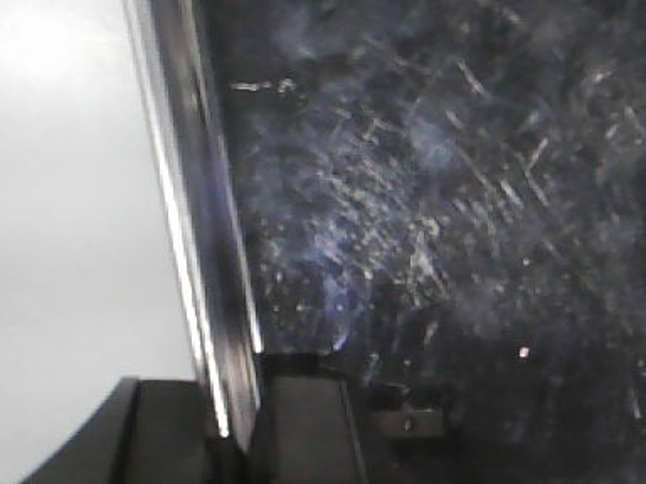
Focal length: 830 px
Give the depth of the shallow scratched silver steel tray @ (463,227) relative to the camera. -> 170 millimetres
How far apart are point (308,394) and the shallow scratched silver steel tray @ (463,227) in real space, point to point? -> 70 millimetres
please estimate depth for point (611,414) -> 175 millimetres
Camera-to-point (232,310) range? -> 159 millimetres
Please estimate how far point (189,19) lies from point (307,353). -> 70 millimetres
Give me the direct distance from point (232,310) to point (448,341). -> 44 millimetres
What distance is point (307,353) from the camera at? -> 165 millimetres
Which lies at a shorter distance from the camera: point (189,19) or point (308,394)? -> Point (308,394)
